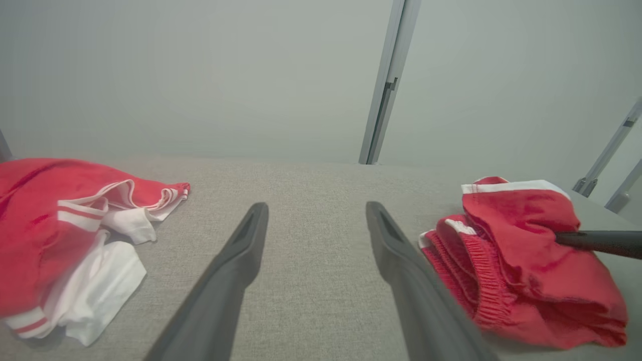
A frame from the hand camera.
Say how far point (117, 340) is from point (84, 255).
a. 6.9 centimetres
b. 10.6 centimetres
a
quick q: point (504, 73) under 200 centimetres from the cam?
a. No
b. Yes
b
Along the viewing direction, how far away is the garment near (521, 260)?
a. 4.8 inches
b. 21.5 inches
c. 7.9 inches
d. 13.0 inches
c
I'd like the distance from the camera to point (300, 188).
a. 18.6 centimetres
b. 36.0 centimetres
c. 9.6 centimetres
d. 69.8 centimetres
b
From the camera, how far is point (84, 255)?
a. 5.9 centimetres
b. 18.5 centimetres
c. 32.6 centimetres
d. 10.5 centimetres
b
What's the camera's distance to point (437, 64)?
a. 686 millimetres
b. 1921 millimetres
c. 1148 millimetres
a
